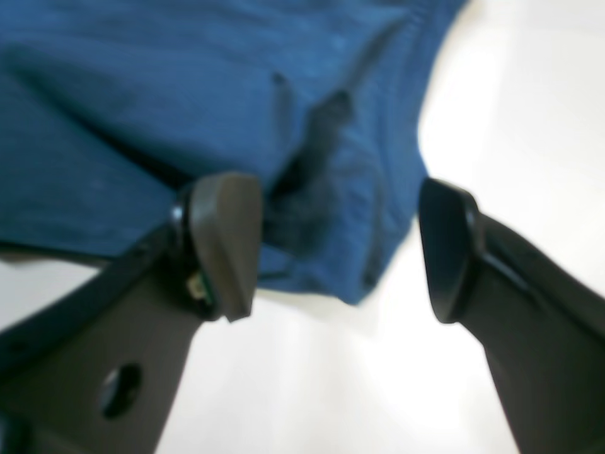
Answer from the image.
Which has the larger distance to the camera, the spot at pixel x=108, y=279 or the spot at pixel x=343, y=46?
the spot at pixel x=343, y=46
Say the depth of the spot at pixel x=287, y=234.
17.9 centimetres
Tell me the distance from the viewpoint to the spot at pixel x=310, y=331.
19.1 centimetres
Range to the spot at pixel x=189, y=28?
18.8 centimetres
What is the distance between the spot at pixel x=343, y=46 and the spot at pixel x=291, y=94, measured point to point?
4.2 centimetres
